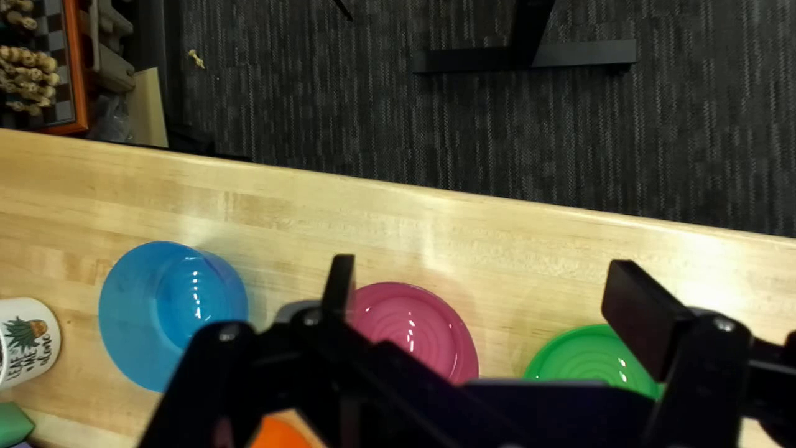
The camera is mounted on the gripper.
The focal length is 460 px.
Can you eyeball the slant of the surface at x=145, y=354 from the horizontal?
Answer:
80°
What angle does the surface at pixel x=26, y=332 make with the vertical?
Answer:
4°
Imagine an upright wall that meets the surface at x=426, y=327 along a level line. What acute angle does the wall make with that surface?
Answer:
80°
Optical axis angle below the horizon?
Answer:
79°
